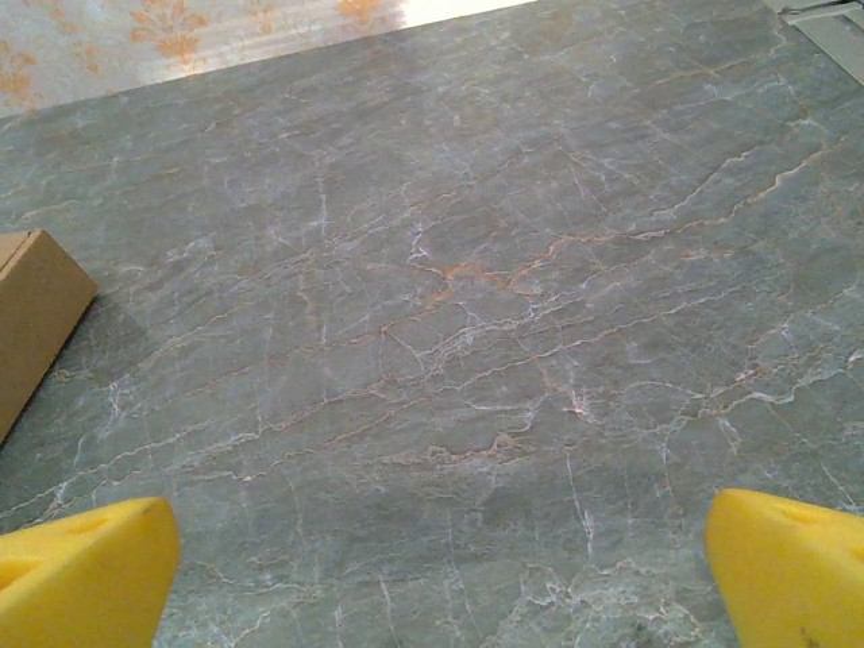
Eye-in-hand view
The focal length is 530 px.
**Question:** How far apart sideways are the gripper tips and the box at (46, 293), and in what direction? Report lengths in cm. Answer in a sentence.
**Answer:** The left-right offset of the box at (46, 293) with respect to the end effector is 17.4cm to the left.

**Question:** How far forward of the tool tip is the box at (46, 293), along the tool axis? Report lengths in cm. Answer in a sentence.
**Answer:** To be level with the box at (46, 293), the gripper must still advance 14.5cm.

